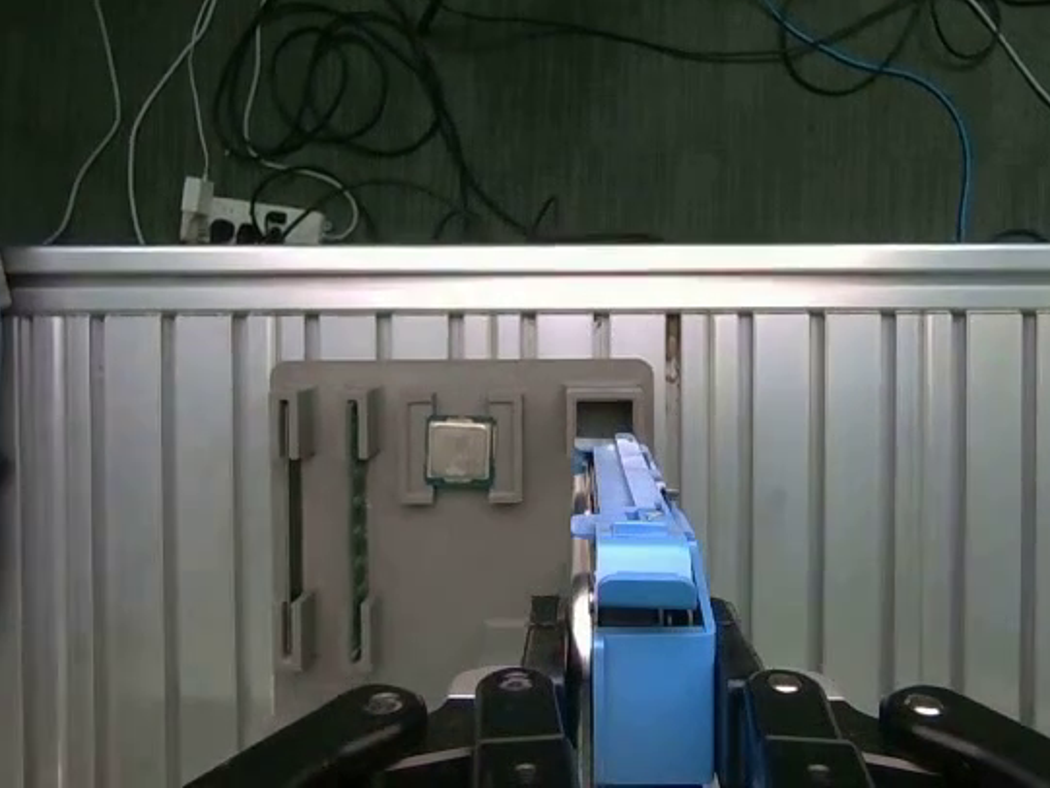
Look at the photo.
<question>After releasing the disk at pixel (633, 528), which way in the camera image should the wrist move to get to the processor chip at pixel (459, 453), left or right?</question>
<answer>Left.</answer>
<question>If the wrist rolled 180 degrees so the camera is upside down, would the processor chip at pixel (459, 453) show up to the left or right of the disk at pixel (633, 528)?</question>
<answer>Right.</answer>
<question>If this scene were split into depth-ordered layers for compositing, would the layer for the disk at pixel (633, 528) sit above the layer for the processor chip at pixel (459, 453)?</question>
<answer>Yes.</answer>
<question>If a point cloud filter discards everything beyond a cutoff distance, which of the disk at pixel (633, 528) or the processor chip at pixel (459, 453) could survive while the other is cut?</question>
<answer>The disk.</answer>
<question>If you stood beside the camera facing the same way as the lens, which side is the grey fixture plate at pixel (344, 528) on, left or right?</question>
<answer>Left.</answer>
